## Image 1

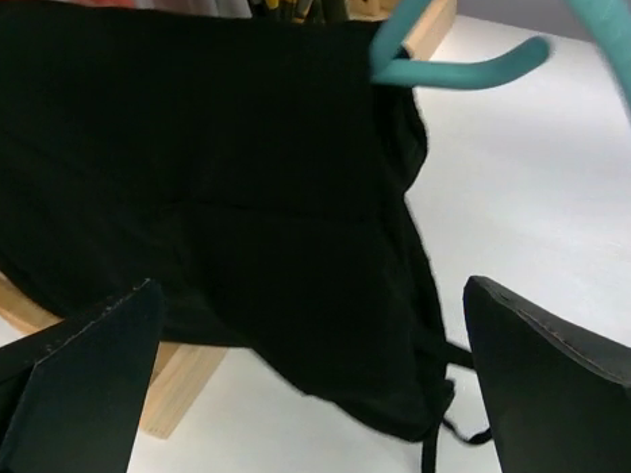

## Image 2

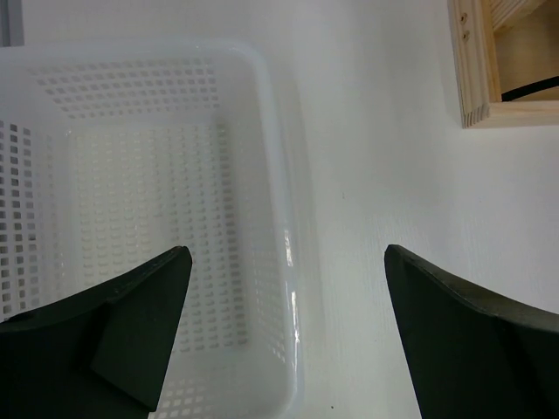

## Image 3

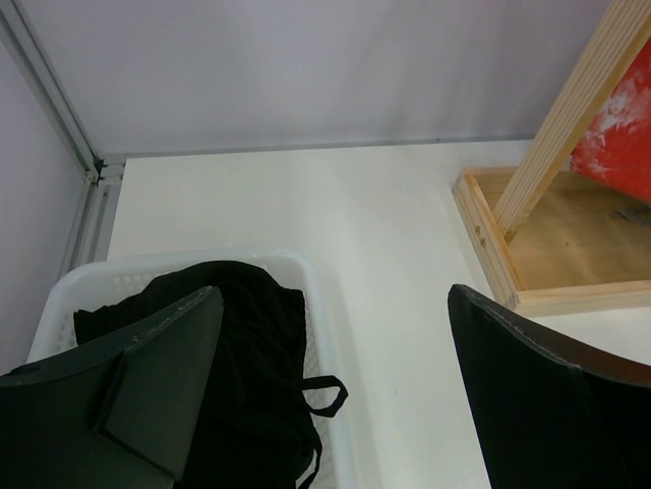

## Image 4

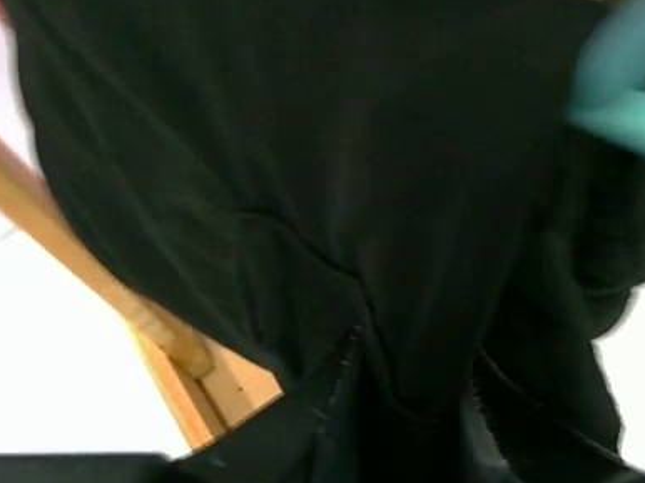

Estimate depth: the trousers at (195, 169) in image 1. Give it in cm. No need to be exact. 18
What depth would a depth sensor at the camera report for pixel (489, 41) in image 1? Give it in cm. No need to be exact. 62
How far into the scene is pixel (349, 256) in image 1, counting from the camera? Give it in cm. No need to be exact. 17
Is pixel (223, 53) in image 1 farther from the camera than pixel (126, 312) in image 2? Yep.
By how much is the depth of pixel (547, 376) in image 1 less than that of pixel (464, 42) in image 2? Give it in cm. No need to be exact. 32
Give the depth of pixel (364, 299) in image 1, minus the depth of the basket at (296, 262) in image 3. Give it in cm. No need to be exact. -25
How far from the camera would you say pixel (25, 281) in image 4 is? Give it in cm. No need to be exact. 61
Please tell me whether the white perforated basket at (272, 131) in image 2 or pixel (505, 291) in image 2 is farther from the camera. pixel (505, 291) in image 2
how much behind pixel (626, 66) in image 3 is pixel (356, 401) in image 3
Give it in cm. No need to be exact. 10
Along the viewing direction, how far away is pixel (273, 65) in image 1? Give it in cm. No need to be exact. 15
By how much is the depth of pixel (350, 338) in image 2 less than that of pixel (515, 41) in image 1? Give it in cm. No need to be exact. 21
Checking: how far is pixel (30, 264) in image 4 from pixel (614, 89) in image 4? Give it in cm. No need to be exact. 62
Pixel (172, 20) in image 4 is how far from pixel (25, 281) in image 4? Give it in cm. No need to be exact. 51
